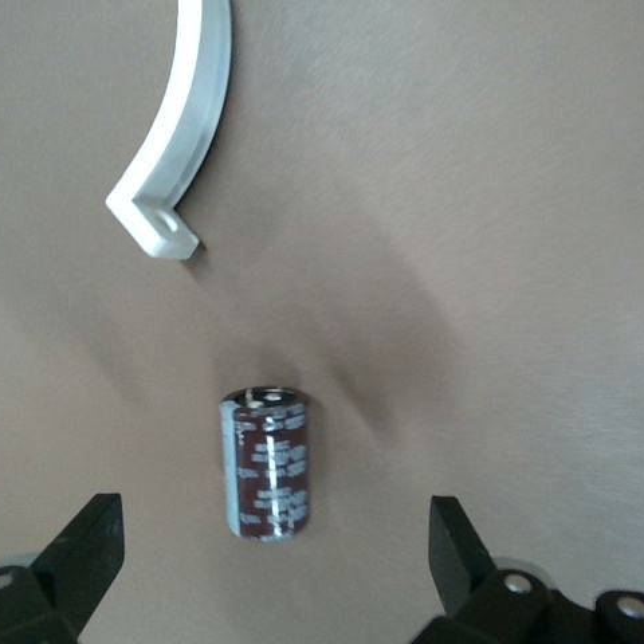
How far does the arm still need to advance before the fingertips are even with the capacitor (cm)? -> 0.7
is there a white bracket here
Yes or no? -> Yes.
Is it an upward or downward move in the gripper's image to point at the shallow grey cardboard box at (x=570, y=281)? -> No shallow grey cardboard box in this image.
